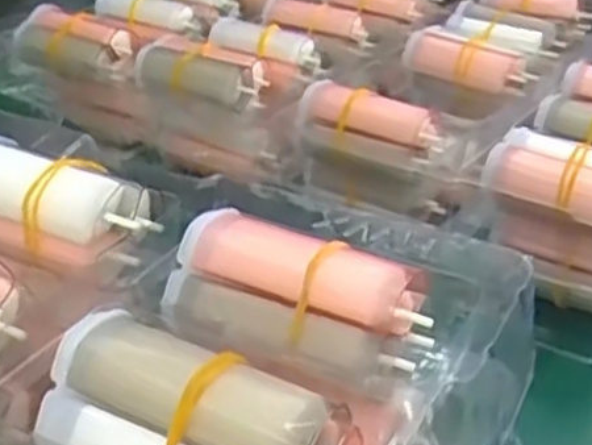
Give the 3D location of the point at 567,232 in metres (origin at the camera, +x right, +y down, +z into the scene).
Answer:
(0.112, 0.004, 0.359)

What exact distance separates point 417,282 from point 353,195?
191 millimetres

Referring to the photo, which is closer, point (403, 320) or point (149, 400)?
point (149, 400)

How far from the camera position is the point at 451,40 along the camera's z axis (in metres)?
0.470

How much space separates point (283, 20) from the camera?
1.719ft

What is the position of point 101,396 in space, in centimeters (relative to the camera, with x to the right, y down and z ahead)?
(-4.2, 3.8, 19.8)

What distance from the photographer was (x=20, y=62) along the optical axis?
0.496m

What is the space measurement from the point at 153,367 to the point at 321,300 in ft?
0.154

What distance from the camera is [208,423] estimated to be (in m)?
0.184

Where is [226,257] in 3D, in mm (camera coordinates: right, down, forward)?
(-18, 9, 235)

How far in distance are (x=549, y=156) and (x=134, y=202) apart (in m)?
0.175

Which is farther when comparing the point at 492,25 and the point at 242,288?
the point at 492,25

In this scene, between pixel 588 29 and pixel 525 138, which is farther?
pixel 588 29

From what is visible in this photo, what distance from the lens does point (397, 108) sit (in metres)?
0.389

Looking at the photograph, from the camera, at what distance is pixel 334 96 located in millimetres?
403

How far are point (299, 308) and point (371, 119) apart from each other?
0.596 feet

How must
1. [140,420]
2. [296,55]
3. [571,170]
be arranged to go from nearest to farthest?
[140,420], [571,170], [296,55]

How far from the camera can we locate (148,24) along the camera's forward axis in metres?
0.515

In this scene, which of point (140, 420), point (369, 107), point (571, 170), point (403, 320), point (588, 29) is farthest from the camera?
point (588, 29)

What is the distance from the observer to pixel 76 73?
0.485 m

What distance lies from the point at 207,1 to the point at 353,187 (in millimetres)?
200

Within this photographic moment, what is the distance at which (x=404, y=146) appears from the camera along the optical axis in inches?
15.06

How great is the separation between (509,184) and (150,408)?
0.657 feet
